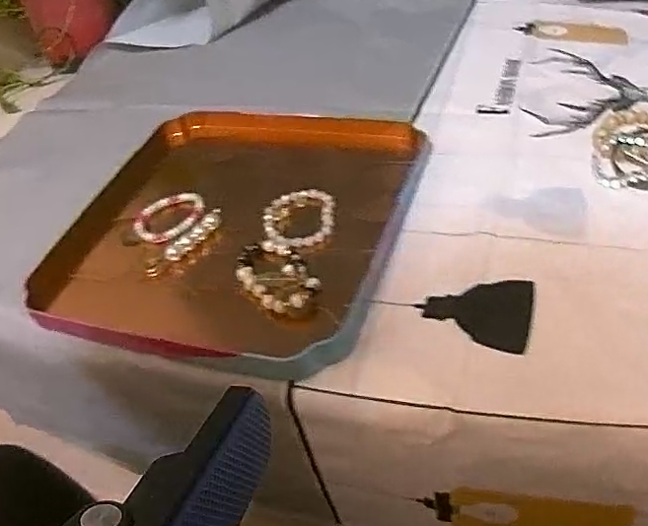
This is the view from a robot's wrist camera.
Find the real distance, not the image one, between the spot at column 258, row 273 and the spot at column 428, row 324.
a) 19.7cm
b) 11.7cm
b
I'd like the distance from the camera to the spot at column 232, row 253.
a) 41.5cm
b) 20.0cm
a
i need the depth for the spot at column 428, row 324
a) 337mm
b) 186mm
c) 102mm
a
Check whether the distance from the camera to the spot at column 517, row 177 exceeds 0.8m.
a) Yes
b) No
b
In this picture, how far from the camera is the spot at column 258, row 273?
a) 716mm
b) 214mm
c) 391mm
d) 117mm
c
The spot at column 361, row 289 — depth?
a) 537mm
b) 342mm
b
